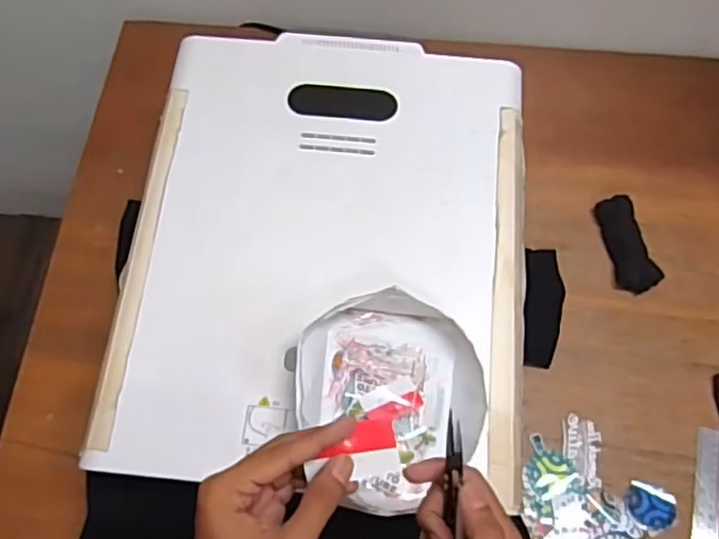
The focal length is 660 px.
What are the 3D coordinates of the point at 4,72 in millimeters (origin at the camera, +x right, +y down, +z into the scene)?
(-1078, -598, 1985)

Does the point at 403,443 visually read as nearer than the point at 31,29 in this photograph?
Yes

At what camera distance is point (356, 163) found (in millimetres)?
727

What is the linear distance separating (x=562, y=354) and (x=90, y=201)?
0.648 meters

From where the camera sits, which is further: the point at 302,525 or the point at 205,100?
the point at 205,100

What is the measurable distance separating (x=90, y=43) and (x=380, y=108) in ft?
5.512

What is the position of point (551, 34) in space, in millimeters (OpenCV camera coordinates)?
(318, -390, 1113)

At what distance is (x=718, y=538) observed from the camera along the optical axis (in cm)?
73.8

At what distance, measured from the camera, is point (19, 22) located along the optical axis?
1.948 meters

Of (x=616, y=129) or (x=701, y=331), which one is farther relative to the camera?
(x=616, y=129)

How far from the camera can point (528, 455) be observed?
77.4cm

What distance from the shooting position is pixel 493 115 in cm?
74.8

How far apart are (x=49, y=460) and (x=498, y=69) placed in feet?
2.247

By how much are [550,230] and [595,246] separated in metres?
0.060

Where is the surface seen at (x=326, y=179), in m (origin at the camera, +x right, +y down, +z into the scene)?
(-0.036, -0.098, 0.721)

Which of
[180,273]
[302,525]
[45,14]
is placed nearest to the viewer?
[302,525]

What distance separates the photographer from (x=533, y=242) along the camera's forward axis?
887 mm

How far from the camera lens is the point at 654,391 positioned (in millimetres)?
806

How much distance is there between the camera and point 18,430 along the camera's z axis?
745 millimetres

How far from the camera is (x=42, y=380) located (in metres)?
0.773

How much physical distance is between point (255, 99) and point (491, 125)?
26.8 cm

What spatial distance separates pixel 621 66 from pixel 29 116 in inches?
69.83

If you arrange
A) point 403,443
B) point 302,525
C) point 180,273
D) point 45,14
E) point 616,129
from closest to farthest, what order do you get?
point 302,525, point 403,443, point 180,273, point 616,129, point 45,14
